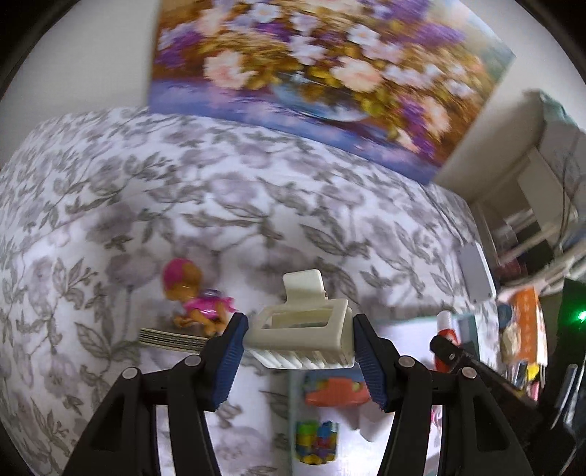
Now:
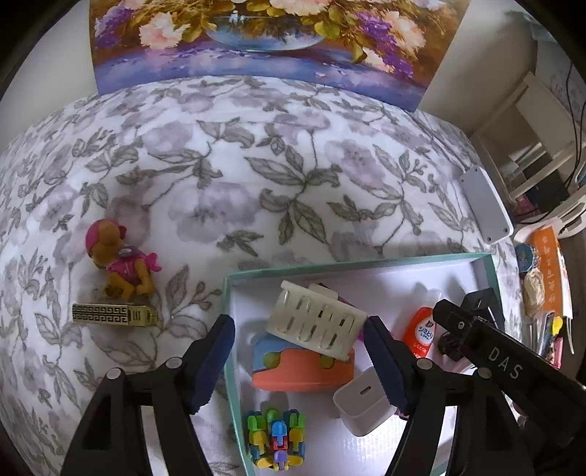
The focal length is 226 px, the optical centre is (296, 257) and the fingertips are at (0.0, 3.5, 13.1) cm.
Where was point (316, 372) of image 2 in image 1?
[350, 394]
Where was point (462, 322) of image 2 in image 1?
[452, 354]
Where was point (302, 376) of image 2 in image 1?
[340, 396]
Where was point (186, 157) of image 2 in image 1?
[251, 214]
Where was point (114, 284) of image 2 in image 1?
[191, 317]
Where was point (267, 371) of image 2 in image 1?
[316, 392]
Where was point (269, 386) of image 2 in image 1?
[317, 403]
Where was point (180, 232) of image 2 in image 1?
[249, 282]
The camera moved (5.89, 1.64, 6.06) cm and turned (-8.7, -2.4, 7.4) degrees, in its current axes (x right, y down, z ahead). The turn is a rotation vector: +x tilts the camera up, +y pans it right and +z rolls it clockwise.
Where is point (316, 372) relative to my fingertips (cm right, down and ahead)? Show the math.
Same point in image 1: (350, 394)
Lens distortion: too large to triangulate
Depth: about 13.4 cm
Right of the camera: about 1.3 cm
Down from the camera: about 7.6 cm
From the fingertips = (right, down, depth) - fingertips = (1.3, 7.6, 13.4) - (0.0, 3.5, 13.1) = (1.3, 4.1, 0.3) cm
If I closed now, would that point be between the fingertips? no
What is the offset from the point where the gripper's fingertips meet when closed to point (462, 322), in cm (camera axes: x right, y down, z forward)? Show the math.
Same point in image 1: (452, 354)
Lens distortion: too large to triangulate
Depth: about 11.1 cm
Right of the camera: about 10.5 cm
Down from the camera: about 4.1 cm
From the fingertips = (right, down, depth) - fingertips = (10.5, 4.1, 11.1) - (0.0, 3.5, 13.1) = (10.5, 0.6, -2.0) cm
If I closed now, would that point be between the fingertips? no
